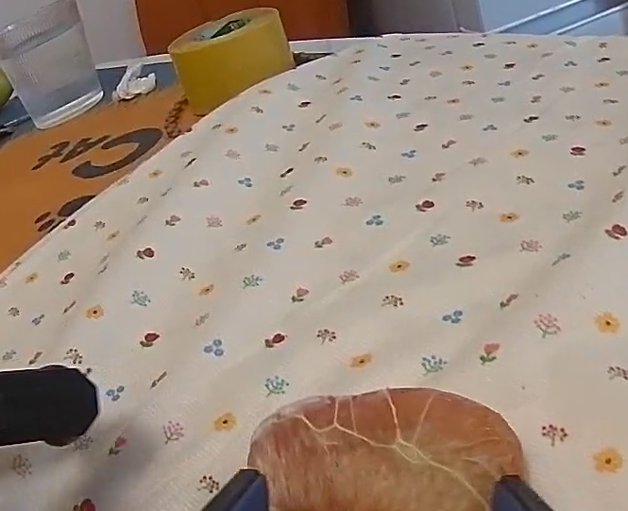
- Range to pixel <452, 144>? Answer in cm.
- 33 cm.
- What's the camera's distance to pixel <344, 347>? Answer in cm.
- 23 cm.
- Quick check: how far is pixel <559, 247> from pixel <349, 109>? Answer in cm.
- 18 cm.
- Depth check: is pixel <559, 247> in front of pixel <349, 109> from the camera's point of view? Write 1 for yes and 0 for no.
- 1
- How far back from the lens is pixel <355, 497>? Answer in cm.
- 17 cm.
- Looking at this photo, what's the depth of pixel <525, 55>? Answer in cm.
- 40 cm.
- Say the depth of pixel <347, 471>. Answer in cm.
- 17 cm.
- Compute the norm of the vector from pixel <525, 55> to pixel <452, 144>. Answer in cm.
- 12 cm.
